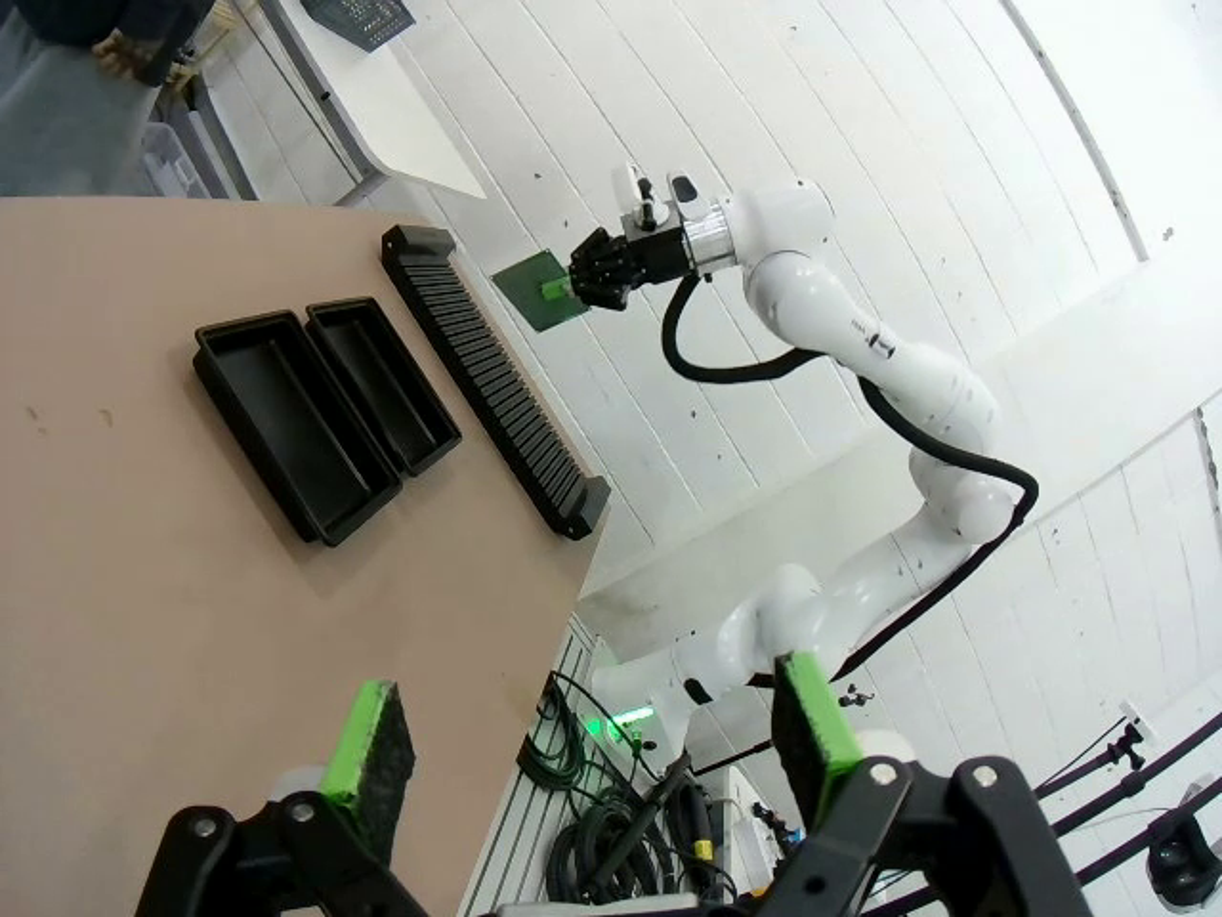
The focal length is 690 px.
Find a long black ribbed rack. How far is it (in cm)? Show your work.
Pixel: (569, 501)
Edges: (400, 225), (593, 530)
Apparent size = √((593 - 400)² + (530 - 225)²) = 361 px
Physical size ≈ 47.5 cm
Distance from the camera = focal length × physical size / apparent size = 690 × 47.5 / 361 = 90.8 cm
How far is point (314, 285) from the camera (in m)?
0.652
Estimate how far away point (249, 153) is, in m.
2.108
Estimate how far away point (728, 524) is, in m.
2.028
